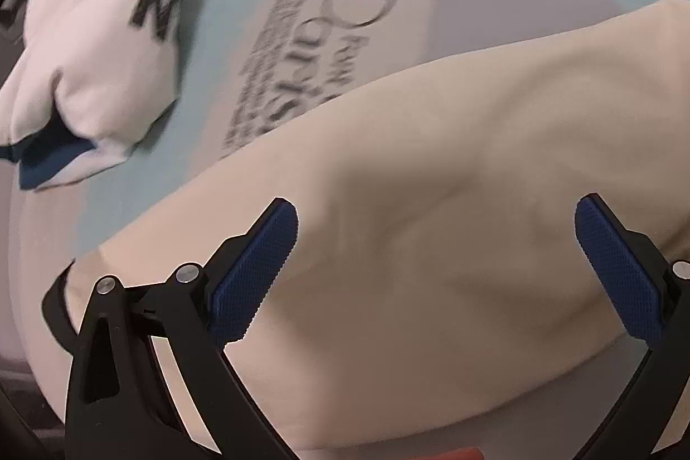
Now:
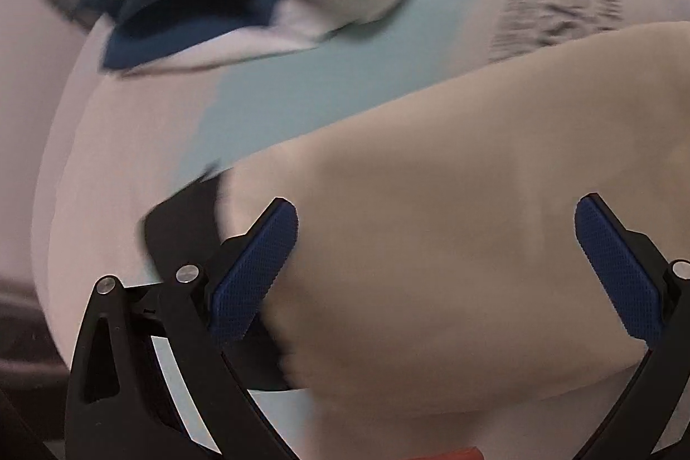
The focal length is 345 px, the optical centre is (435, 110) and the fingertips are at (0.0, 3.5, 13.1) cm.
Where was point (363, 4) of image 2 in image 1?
[125, 134]
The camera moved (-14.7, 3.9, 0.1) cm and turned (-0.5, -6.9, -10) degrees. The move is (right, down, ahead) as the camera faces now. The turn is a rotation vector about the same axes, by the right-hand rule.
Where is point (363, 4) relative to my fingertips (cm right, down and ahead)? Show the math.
In image 1: (125, 134)
Lens distortion: too large to triangulate
Estimated depth ≈ 20.4 cm
Right of the camera ≈ -4.5 cm
Down from the camera ≈ -6.6 cm
From the fingertips = (right, down, depth) − fingertips = (-4.5, -6.6, 20.4) − (0.0, 3.5, 13.1) = (-4.5, -10.1, 7.3) cm
Would the fingertips close on that exact spot? no
